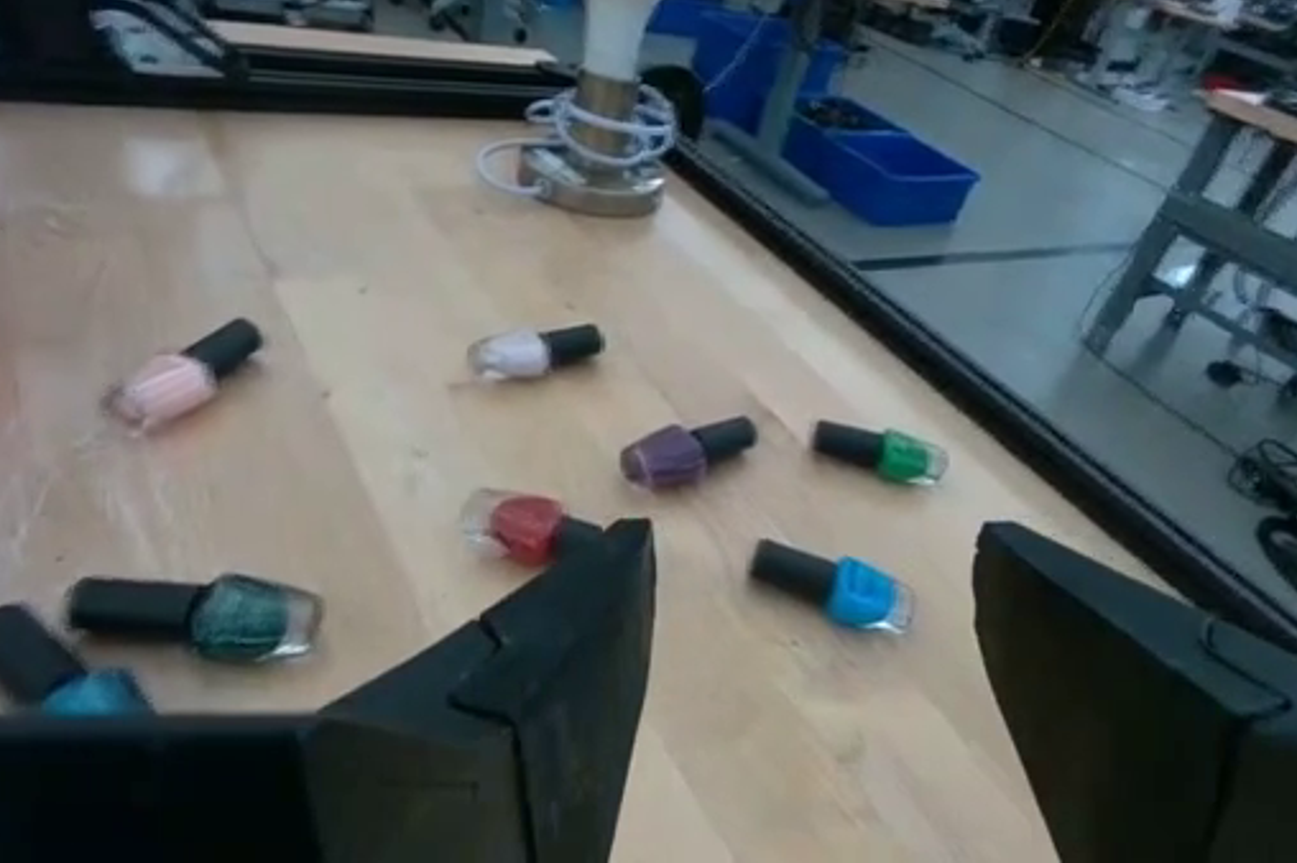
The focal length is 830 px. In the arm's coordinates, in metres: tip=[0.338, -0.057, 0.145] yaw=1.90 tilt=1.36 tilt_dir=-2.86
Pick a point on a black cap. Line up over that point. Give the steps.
Black cap: pixel (29, 662)
Going straight down, the gripper lands: below the image
Gap right in the image: about -0.164 m
Gap up in the image: about 0.055 m
Image right, in the arm's axes = (cos(yaw), sin(yaw)) = (cos(1.90), sin(1.90)) = (-0.323, 0.946)
Image up, in the arm's axes = (-sin(yaw), cos(yaw)) = (-0.946, -0.323)
Move = gap right * image right + gap up * image up = -0.164 * (-0.323, 0.946) + 0.055 * (-0.946, -0.323) = (0.001, -0.173) m
Goal = tip + move = (0.338, -0.057) + (0.001, -0.173) = (0.339, -0.230) m
Length of the move = sqrt(0.001^2 + (-0.173)^2) = 0.173 m
Lined up to begin with (within 0.02 m)? 0.173 >= 0.02, so no
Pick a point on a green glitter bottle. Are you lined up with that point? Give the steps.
Green glitter bottle: pixel (246, 619)
Going straight down, the gripper lands: below the image
Gap right in the image: about -0.122 m
Gap up in the image: about 0.076 m
Image right, in the arm's axes = (cos(yaw), sin(yaw)) = (cos(1.90), sin(1.90)) = (-0.323, 0.946)
Image up, in the arm's axes = (-sin(yaw), cos(yaw)) = (-0.946, -0.323)
Move = gap right * image right + gap up * image up = -0.122 * (-0.323, 0.946) + 0.076 * (-0.946, -0.323) = (-0.032, -0.140) m
Goal = tip + move = (0.338, -0.057) + (-0.032, -0.140) = (0.306, -0.197) m
Length of the move = sqrt((-0.032)^2 + (-0.140)^2) = 0.144 m
Lined up (within 0.02 m)? 0.144 >= 0.02, so no
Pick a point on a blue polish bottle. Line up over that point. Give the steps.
Blue polish bottle: pixel (864, 598)
Going straight down, the gripper lands: below the image
Gap right in the image: about 0.067 m
Gap up in the image: about 0.128 m
Image right, in the arm's axes = (cos(yaw), sin(yaw)) = (cos(1.90), sin(1.90)) = (-0.323, 0.946)
Image up, in the arm's axes = (-sin(yaw), cos(yaw)) = (-0.946, -0.323)
Move = gap right * image right + gap up * image up = 0.067 * (-0.323, 0.946) + 0.128 * (-0.946, -0.323) = (-0.143, 0.022) m
Goal = tip + move = (0.338, -0.057) + (-0.143, 0.022) = (0.195, -0.035) m
Length of the move = sqrt((-0.143)^2 + 0.022^2) = 0.145 m
Lined up to begin with (within 0.02 m)? 0.145 >= 0.02, so no
